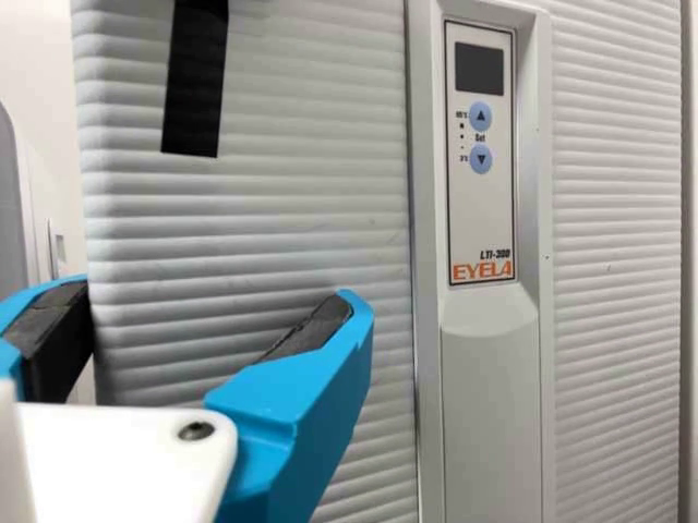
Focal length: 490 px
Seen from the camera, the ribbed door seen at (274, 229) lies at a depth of 2.5 inches.
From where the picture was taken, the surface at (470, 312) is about 2.9 inches away.
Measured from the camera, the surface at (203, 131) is 2.3 inches away.
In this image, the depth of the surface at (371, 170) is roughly 2.7 inches.
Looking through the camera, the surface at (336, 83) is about 2.5 inches away.
